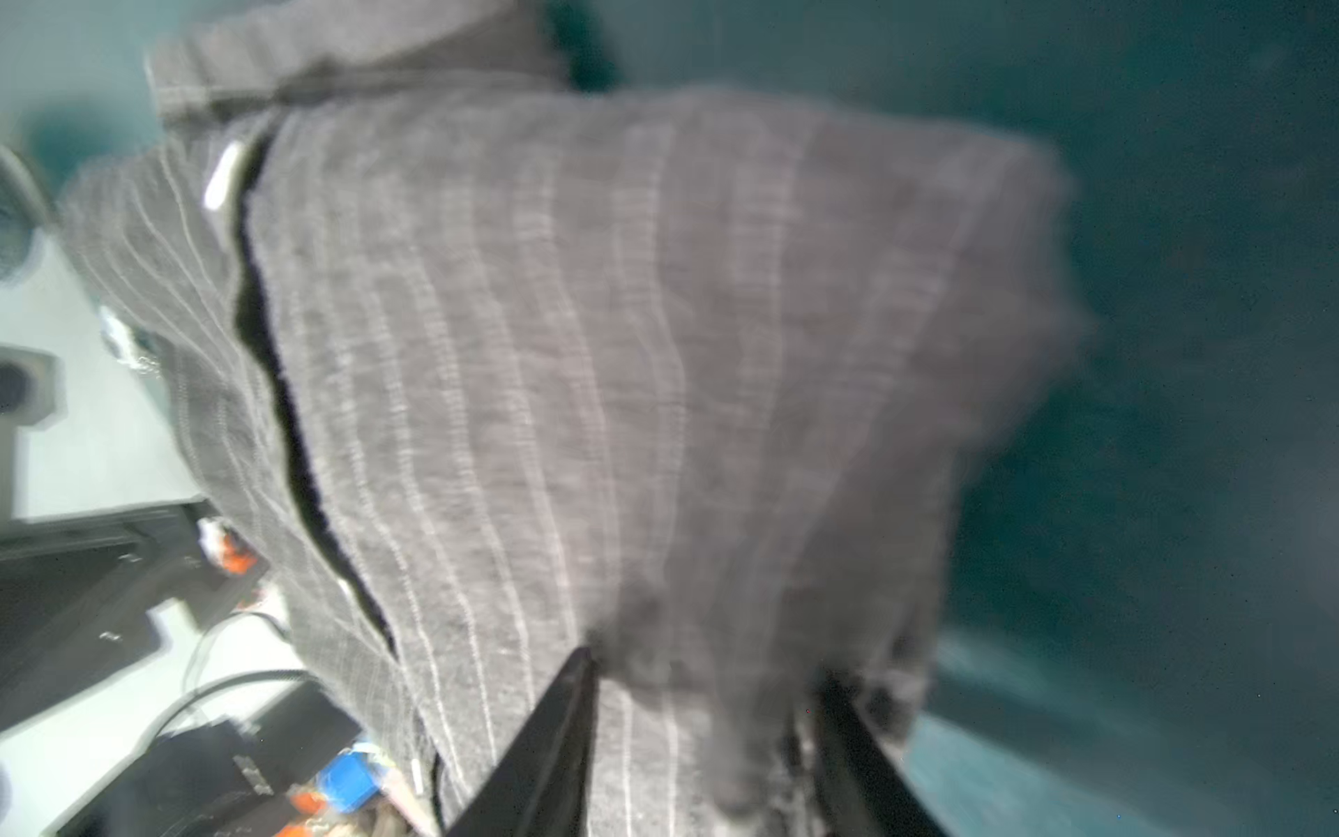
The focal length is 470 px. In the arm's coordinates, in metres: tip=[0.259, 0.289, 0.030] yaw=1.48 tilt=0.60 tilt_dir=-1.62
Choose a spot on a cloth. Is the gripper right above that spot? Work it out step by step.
Cloth: pixel (602, 367)
Going straight down, the gripper lands at: (670, 676)
Gap right in the image ≈ -0.009 m
Gap up in the image ≈ 0.062 m
Image right, in the arm's axes = (cos(yaw), sin(yaw)) = (cos(1.48), sin(1.48)) = (0.091, 0.996)
Image up, in the arm's axes = (-sin(yaw), cos(yaw)) = (-0.996, 0.091)
Move = gap right · image right + gap up · image up = -0.009 · (0.091, 0.996) + 0.062 · (-0.996, 0.091) = (-0.063, -0.003) m
Goal = tip + move = (0.259, 0.289) + (-0.063, -0.003) = (0.196, 0.286) m
Length of the move = √((-0.063)² + (-0.003)²) = 0.063 m
Lined up (within 0.02 m)? 0.063 ≥ 0.02, so no
